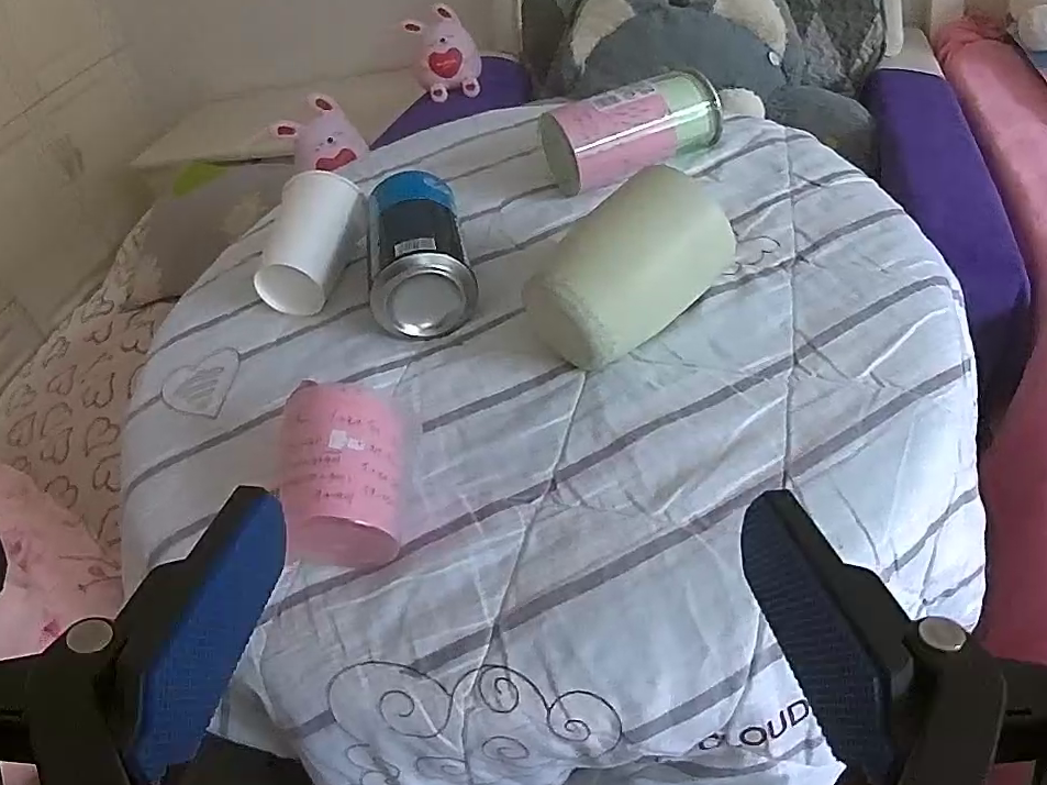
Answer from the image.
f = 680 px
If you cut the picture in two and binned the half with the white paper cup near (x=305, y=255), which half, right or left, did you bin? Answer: left
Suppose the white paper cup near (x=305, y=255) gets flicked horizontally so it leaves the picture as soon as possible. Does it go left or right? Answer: left
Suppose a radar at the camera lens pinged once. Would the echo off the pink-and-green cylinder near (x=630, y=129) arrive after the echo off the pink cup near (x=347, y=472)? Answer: yes
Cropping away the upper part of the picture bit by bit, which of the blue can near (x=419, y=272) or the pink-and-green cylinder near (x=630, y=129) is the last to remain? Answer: the blue can
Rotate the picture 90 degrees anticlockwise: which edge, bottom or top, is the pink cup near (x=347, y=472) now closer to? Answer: bottom
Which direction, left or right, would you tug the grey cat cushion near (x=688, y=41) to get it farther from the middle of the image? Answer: right
